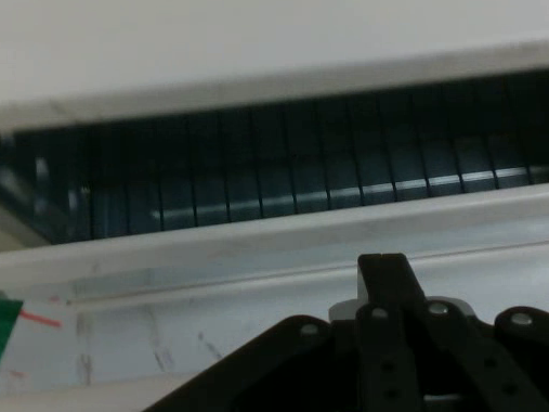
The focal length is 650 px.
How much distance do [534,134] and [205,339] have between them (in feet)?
0.96

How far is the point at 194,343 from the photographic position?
1.601 ft

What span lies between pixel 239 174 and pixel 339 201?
7.9 centimetres

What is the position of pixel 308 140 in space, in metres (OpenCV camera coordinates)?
(0.026, -0.051, 0.510)

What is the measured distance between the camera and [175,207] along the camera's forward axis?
490 mm

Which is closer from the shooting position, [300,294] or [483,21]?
[483,21]

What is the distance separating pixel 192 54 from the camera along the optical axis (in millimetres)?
189

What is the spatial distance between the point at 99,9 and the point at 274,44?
54mm

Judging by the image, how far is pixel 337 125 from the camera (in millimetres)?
514

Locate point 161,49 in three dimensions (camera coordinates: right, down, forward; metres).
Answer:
(-0.032, -0.045, 0.190)

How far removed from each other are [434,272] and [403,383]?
0.39m

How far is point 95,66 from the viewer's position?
189 millimetres

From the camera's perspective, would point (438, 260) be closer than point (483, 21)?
No

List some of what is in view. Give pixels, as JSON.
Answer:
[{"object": "wire rack", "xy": [287, 177]}]

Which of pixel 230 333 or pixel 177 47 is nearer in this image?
pixel 177 47

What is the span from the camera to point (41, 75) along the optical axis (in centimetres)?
18.9

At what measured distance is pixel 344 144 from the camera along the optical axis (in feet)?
1.67

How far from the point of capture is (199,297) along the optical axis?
1.643 feet
